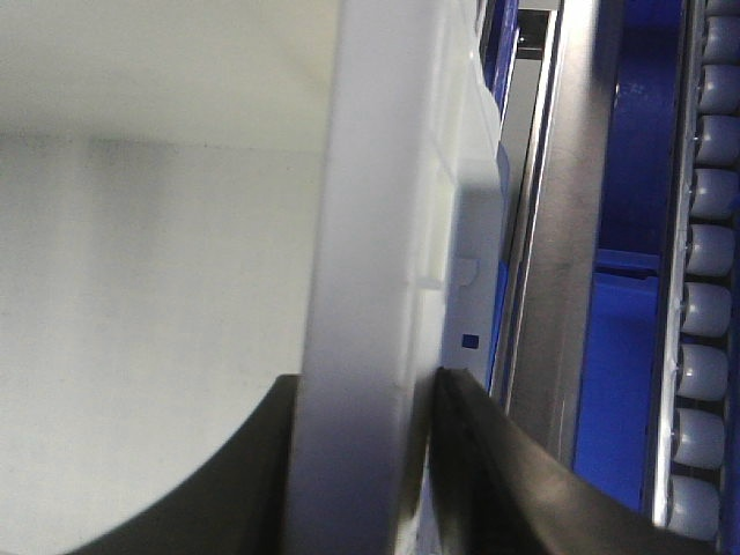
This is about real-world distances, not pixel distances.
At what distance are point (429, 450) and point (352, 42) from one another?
76mm

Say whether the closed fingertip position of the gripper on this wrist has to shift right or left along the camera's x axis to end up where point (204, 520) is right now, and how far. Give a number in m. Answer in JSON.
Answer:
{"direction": "left", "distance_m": 0.019}

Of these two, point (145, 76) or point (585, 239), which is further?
point (585, 239)

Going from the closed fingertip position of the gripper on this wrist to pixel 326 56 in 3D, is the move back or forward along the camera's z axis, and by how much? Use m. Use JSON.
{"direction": "forward", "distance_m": 0.046}

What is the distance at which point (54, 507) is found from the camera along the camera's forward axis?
1.044ft

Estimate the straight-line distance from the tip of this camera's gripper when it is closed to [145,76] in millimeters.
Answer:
170

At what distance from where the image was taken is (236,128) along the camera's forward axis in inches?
11.06

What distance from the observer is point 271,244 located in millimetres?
314

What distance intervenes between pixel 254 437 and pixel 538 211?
0.28 metres

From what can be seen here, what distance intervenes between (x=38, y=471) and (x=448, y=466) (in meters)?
0.31

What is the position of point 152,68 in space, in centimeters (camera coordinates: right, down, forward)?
(-8.1, -7.1, 21.4)

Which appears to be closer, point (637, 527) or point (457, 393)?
point (637, 527)

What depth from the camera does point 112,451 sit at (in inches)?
12.41

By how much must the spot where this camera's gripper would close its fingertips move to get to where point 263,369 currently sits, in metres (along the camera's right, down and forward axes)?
(-0.058, 0.030, 0.189)

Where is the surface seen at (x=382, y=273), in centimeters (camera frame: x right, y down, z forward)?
(0.2, 0.2, 7.9)

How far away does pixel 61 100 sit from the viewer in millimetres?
266

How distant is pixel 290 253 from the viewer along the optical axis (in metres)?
0.31

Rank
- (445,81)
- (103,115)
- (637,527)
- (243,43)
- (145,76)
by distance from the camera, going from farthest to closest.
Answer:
(103,115) > (145,76) > (243,43) > (445,81) > (637,527)

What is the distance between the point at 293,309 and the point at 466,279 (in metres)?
0.11

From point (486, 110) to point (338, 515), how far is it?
0.11 metres

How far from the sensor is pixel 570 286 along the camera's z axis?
0.32 meters

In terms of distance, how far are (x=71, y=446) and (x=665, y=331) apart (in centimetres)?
34.4

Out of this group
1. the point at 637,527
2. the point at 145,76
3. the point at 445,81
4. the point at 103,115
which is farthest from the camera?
the point at 103,115

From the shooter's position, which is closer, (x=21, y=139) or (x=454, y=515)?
(x=454, y=515)

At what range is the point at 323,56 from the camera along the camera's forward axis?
0.547ft

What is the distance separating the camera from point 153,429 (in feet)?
1.03

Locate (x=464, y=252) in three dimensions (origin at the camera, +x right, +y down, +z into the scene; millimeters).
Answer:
(40, -3, 244)
